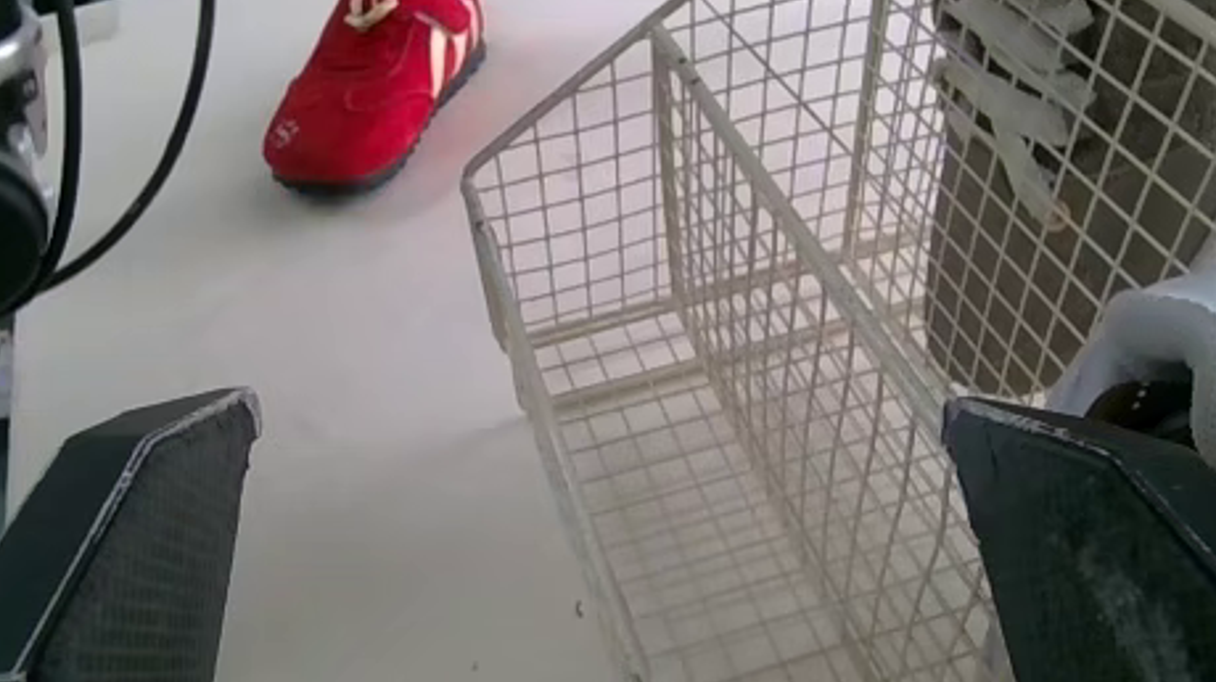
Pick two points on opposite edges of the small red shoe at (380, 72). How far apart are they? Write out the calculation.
Real size ≈ 7.0 cm
Edge pixels: (325, 32), (434, 112)
Size in pixels = √((434 − 325)² + (112 − 32)²) = 135 px
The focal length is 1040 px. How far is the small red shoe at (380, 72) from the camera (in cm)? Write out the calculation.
Depth = focal length × real size / size in pixels = 1040 × 7.0 / 135 = 53.9 cm
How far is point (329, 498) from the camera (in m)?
0.373
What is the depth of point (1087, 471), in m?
0.077
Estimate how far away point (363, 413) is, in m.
0.399
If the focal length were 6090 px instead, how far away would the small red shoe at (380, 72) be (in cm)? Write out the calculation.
Depth = focal length × real size / size in pixels = 6090 × 7.0 / 135 = 315.8 cm
